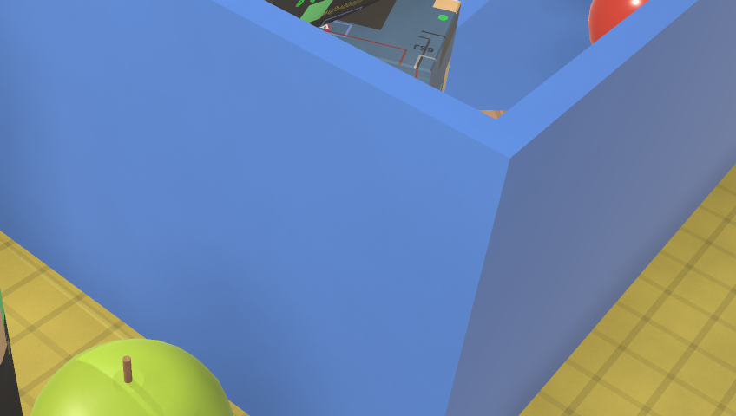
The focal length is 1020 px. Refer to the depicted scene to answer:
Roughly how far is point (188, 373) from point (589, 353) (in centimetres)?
18.4

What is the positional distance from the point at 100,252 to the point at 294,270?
11.2 cm

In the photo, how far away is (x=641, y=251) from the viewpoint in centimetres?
45.0

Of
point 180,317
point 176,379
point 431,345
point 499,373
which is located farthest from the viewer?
point 180,317

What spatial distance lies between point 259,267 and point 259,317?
23mm

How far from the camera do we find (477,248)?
0.270m

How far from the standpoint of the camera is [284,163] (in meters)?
0.303

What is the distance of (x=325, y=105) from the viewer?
280 millimetres

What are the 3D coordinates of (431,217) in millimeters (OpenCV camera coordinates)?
(17, 2, 275)

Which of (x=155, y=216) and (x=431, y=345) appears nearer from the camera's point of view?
(x=431, y=345)

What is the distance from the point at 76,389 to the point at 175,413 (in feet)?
0.104

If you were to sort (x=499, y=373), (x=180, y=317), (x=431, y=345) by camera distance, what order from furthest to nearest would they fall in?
(x=180, y=317)
(x=499, y=373)
(x=431, y=345)

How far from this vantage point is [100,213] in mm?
387

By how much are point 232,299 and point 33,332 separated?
10.2 cm

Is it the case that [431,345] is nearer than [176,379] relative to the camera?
Yes

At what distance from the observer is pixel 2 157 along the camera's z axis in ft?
1.363

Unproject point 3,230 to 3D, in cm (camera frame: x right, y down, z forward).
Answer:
(-15.9, 1.0, 44.8)

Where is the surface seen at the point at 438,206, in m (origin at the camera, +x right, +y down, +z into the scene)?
(0.019, 0.000, 0.271)

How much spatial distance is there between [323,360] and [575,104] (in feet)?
0.415

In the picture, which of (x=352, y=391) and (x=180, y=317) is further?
(x=180, y=317)

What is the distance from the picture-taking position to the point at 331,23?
45.4cm

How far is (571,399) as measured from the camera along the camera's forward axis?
41.3cm

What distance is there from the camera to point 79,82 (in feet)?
1.155
